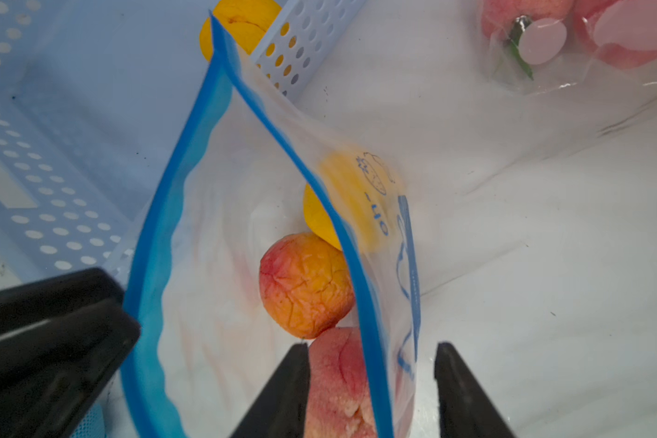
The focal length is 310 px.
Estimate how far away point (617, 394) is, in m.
0.21
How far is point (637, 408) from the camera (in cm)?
20.9
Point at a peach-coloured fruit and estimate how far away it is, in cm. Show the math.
Position in the image: (307, 292)
Edges: (278, 240), (332, 326)
Span in the image = sqrt((332 - 278)^2 + (326 - 240)^2) = 102 px
True span ≈ 5.6 cm
Depth = focal length * true span / span in the image = 310 * 5.6 / 102 = 17.0 cm
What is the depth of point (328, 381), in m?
0.16
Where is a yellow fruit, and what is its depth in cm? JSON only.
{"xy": [245, 11], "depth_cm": 20.6}
